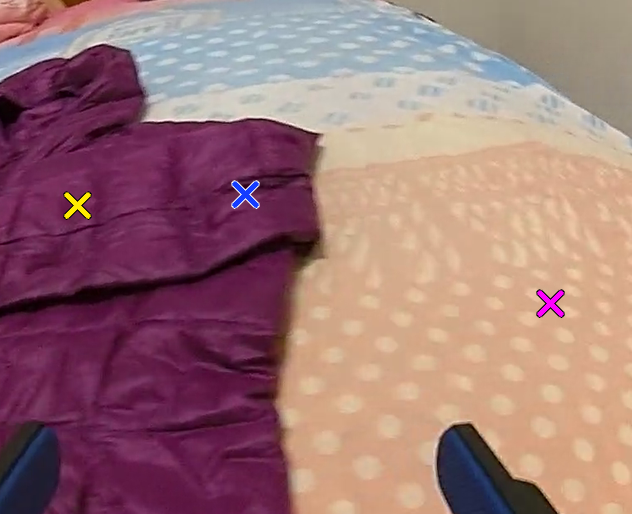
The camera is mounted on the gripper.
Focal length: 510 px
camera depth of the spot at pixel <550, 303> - 236 mm
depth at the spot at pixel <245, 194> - 288 mm
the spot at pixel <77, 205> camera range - 307 mm
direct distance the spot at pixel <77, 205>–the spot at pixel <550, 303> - 286 mm
